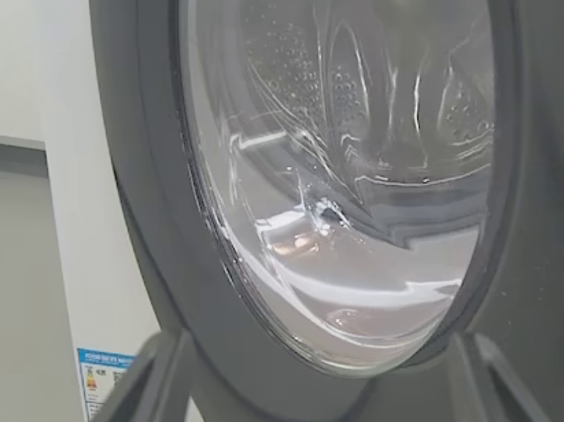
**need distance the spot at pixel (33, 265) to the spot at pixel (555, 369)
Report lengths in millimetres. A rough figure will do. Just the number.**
991

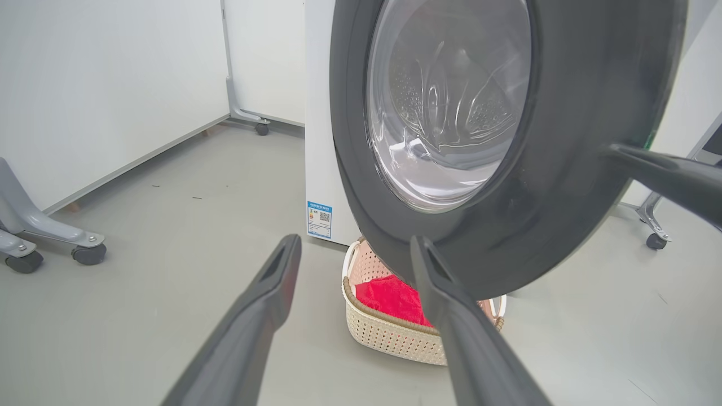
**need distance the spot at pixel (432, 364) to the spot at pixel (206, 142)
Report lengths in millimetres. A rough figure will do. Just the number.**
1195

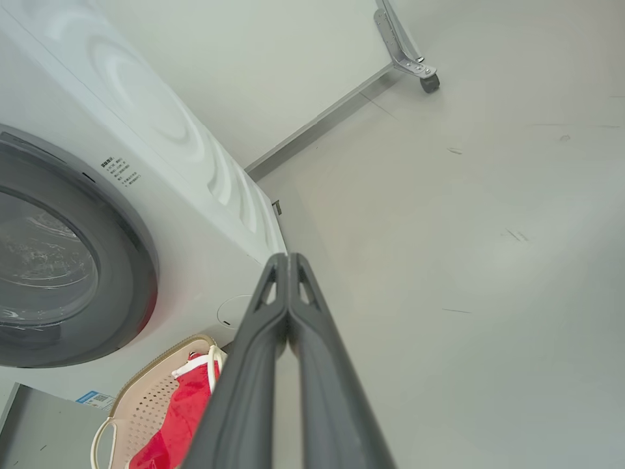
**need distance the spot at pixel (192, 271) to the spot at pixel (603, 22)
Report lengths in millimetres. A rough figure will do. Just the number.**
1048

